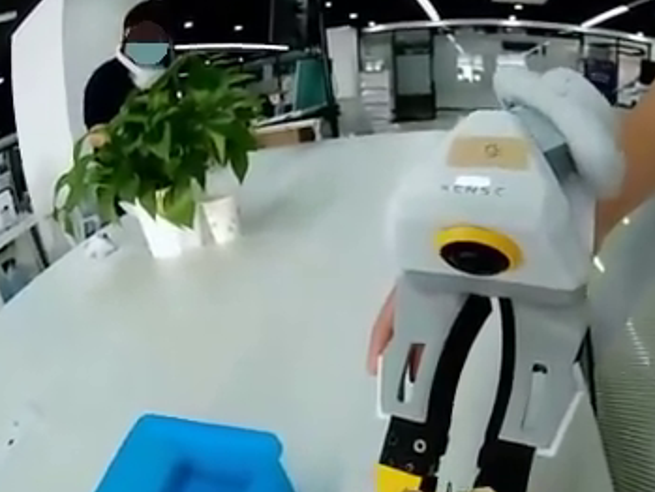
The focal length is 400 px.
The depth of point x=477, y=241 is eleven centimetres.
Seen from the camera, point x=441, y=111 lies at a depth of five hundred seventy-two centimetres.
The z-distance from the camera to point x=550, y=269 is twelve centimetres.
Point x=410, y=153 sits one hundred twenty-three centimetres from the camera.
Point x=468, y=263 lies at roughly twelve centimetres from the camera.
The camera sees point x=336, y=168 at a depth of one hundred fifteen centimetres.
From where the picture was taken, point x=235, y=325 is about forty-four centimetres away.
